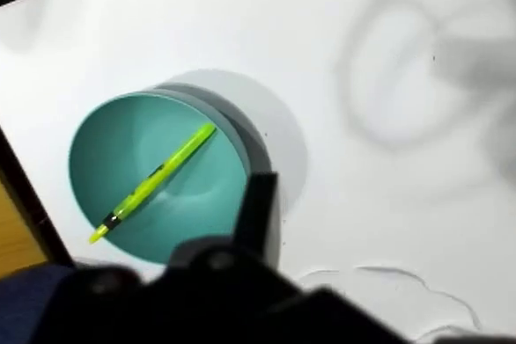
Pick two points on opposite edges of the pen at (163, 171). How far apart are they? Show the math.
True size ≈ 16.5 cm
Endpoints: (90, 243), (213, 124)
Size in the image = √((213 - 90)² + (243 - 124)²) = 171 px
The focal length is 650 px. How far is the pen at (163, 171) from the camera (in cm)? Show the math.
Distance = focal length × true size / size in the image = 650 × 16.5 / 171 = 62.7 cm
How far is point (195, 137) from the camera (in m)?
0.620
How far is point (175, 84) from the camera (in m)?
0.612
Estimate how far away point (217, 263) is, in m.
0.114
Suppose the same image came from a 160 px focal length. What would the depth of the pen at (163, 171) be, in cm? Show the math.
Distance = focal length × true size / size in the image = 160 × 16.5 / 171 = 15.4 cm
